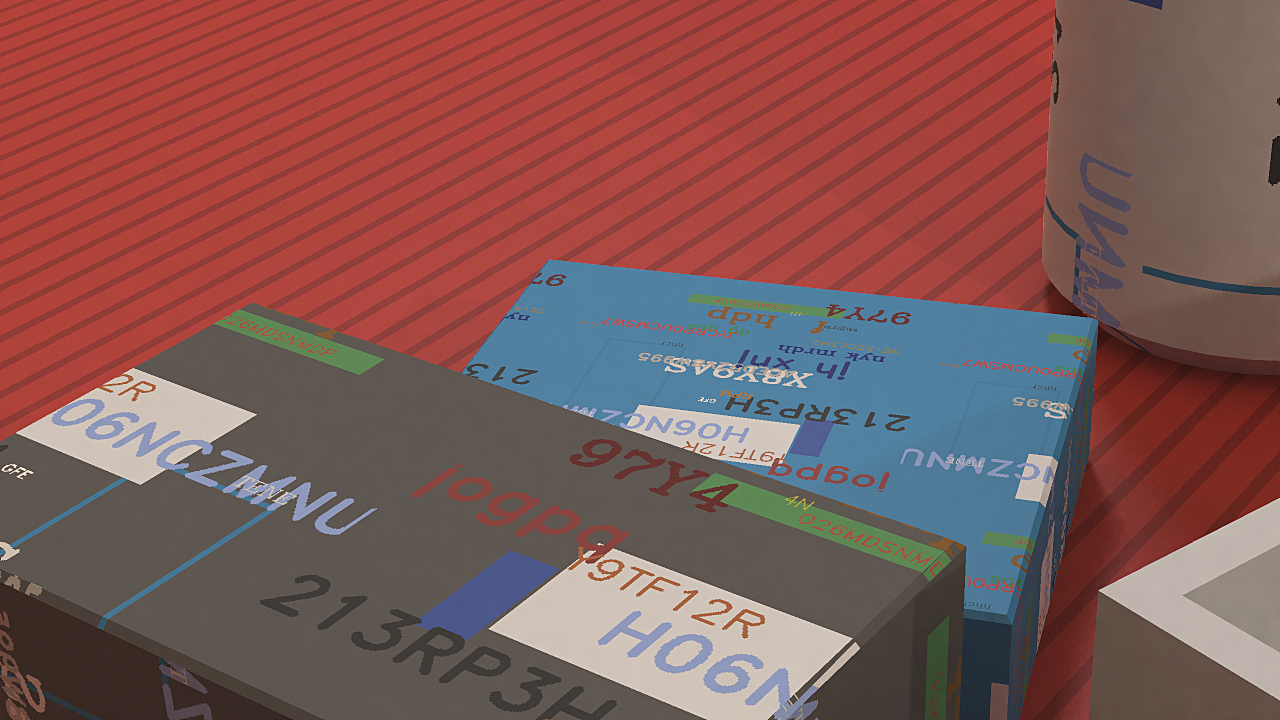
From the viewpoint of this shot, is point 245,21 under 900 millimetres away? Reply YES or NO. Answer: YES
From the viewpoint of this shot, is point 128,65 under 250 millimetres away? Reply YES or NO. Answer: NO
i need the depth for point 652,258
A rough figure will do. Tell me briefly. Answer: Roughly 416 millimetres.
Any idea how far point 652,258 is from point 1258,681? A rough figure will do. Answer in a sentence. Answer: They're about 248 millimetres apart.
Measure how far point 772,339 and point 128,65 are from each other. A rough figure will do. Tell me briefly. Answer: Roughly 235 millimetres in a straight line.
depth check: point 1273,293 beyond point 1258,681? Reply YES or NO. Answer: YES
